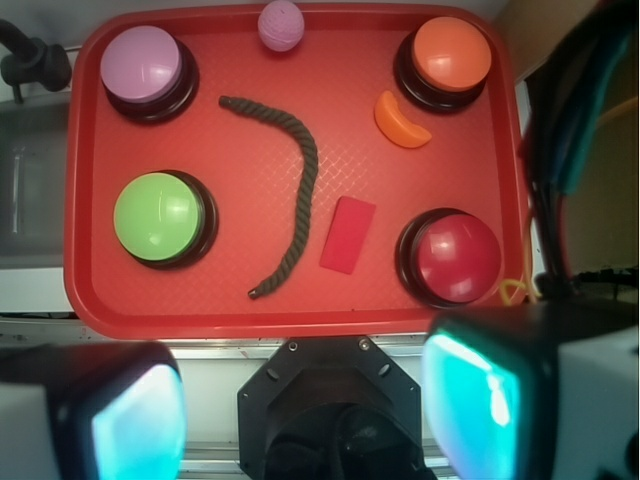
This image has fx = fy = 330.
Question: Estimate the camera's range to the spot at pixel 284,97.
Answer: 29.6 centimeters

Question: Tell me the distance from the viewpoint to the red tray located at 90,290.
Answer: 27.4 centimeters

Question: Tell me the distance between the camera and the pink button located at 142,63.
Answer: 26.4 centimeters

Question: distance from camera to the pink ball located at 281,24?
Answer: 27.1 centimeters

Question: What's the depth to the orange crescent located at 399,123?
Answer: 28.5 centimeters

